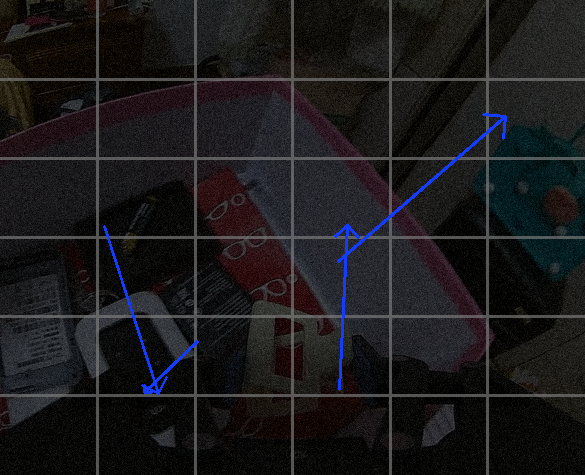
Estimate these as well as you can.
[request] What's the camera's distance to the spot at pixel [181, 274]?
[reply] ~21.3 cm
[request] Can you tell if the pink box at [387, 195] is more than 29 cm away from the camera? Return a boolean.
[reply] false
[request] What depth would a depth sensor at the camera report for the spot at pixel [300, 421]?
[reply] ~16.8 cm
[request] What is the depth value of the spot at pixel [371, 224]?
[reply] ~19.1 cm
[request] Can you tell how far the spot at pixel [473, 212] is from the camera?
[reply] ~65.0 cm
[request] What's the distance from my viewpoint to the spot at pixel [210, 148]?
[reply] ~23.4 cm
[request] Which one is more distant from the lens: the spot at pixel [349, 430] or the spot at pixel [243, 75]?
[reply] the spot at pixel [243, 75]
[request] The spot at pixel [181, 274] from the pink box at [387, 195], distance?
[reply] ~13.8 cm
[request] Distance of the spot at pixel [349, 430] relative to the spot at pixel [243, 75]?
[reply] ~120.5 cm
